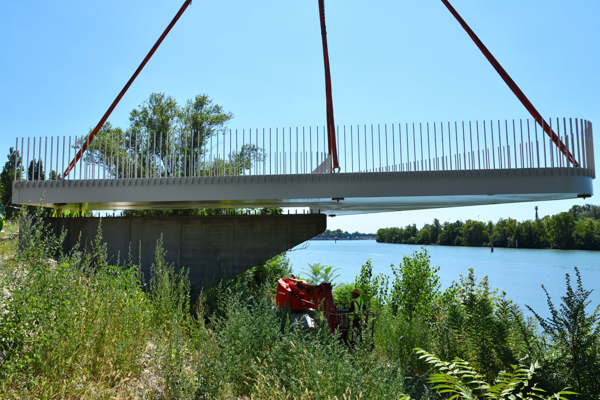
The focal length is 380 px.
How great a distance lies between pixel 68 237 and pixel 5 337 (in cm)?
975

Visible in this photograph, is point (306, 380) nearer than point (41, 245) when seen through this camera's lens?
Yes

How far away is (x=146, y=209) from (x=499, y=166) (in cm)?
1142

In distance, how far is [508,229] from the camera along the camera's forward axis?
174 ft

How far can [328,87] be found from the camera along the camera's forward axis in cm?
1227

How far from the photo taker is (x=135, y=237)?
1131cm

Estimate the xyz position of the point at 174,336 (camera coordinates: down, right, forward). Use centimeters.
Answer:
(130, -119, 365)

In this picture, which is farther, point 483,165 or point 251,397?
point 483,165

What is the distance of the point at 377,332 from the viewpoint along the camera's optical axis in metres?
6.89

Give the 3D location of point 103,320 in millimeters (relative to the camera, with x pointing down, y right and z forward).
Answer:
(1263, -2064, 4016)

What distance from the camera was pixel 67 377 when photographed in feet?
11.4

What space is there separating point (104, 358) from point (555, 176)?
9032mm

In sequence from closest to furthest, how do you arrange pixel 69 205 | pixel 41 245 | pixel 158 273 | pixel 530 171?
pixel 41 245
pixel 158 273
pixel 530 171
pixel 69 205

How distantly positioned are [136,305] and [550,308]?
501 centimetres

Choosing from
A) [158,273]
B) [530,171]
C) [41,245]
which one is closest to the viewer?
[41,245]

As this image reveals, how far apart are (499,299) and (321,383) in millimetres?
5405

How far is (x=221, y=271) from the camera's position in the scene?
10562mm

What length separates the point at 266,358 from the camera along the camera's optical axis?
4297mm

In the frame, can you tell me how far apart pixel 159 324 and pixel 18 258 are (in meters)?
2.41

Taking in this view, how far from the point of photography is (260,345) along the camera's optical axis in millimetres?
4441

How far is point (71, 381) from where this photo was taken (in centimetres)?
330

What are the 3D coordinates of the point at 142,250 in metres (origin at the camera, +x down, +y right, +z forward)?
(1.51, -4.68, 11.39)

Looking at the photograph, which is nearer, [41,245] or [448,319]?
[41,245]
